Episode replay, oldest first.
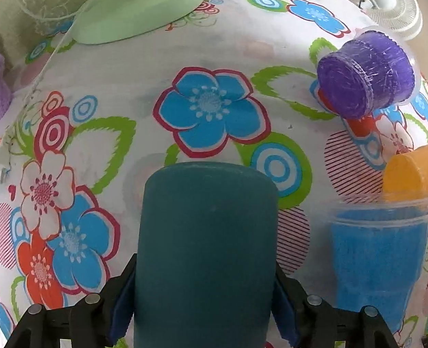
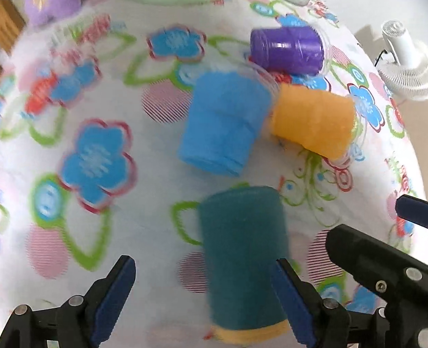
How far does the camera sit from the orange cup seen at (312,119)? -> About 16.4 cm.
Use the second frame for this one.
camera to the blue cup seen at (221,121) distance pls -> 14.5 cm.
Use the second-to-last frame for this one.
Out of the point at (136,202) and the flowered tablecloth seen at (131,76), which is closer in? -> It's the point at (136,202).
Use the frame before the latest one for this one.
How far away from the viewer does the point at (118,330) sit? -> About 5.8 cm.
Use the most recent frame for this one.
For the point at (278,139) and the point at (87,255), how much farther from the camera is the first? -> Roughly 5.3 cm.
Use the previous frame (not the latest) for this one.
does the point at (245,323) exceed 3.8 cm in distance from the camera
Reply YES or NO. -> YES
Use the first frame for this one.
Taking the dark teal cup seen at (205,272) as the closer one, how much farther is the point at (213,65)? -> Estimated 9.1 cm.
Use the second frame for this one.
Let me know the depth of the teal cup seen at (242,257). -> Estimated at 12.8 cm.
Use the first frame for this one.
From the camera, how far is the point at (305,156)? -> 14.0 cm, roughly.
